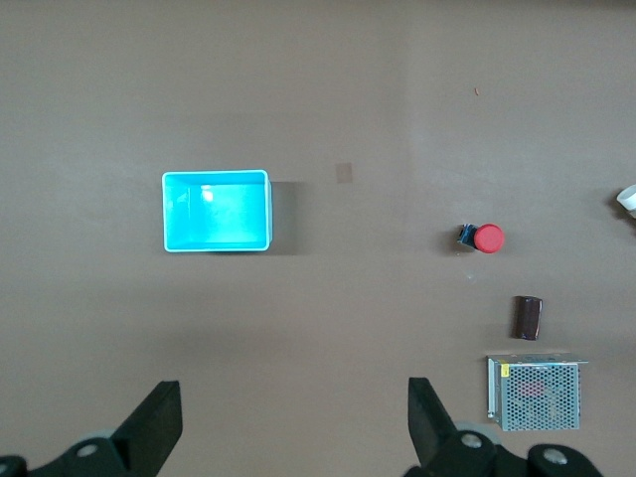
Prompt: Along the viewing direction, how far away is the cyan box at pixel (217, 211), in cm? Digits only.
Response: 58.6

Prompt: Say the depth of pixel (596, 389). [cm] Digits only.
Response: 57.6

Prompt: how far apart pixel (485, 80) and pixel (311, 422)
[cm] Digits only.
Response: 57.8

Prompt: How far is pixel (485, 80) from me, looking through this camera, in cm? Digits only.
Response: 56.2

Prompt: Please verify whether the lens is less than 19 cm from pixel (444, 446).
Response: Yes

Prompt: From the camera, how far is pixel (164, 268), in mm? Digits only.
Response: 592

